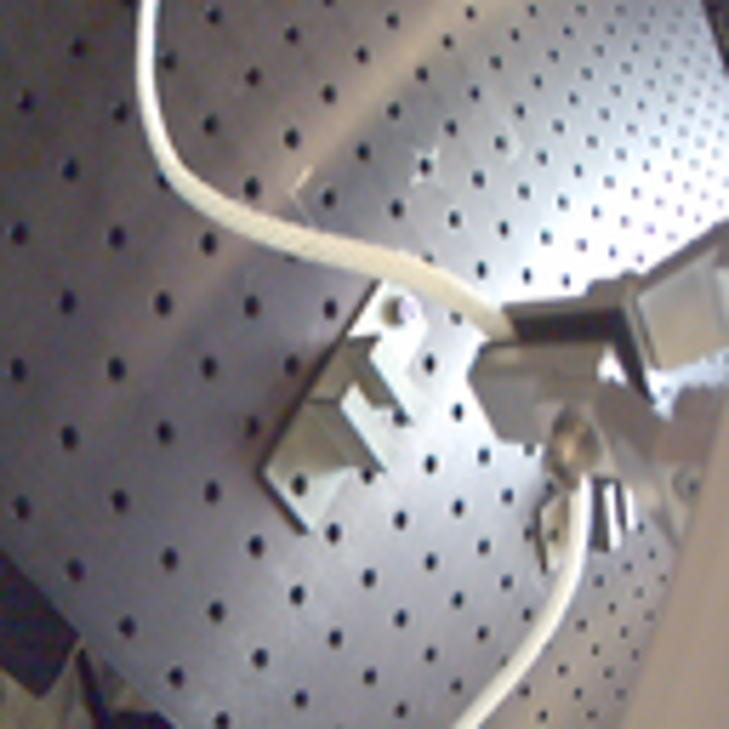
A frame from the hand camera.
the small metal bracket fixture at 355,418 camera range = 8.5 in
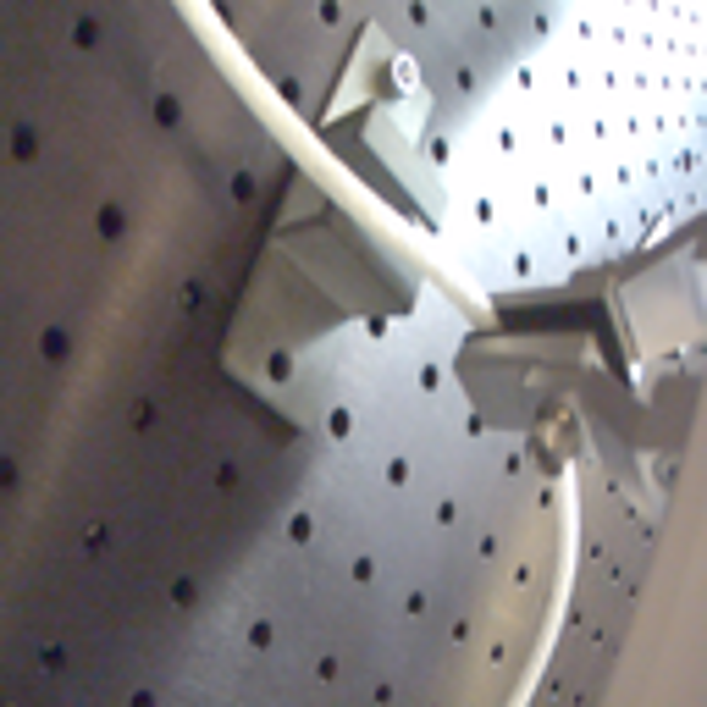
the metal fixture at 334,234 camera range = 4.9 in
